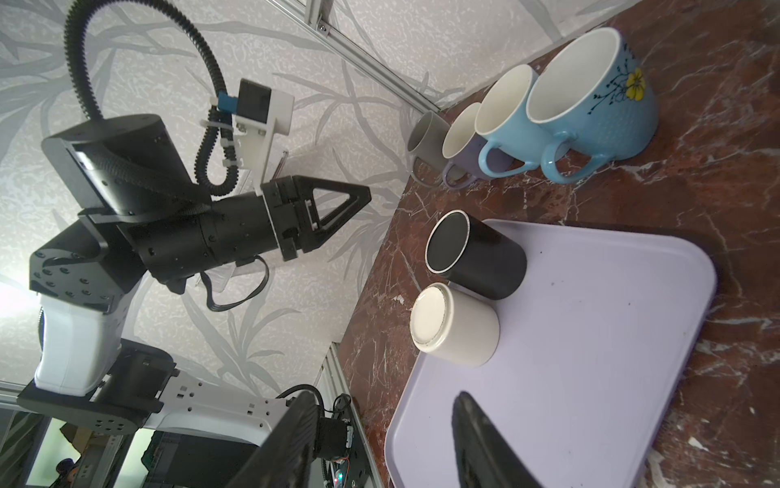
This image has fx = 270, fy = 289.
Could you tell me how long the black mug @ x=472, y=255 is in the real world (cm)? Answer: 12.4
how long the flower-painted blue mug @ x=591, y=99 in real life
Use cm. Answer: 11.5
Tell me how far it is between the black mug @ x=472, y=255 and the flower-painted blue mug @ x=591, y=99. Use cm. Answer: 16.5
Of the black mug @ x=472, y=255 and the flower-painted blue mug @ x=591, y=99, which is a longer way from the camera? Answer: black mug
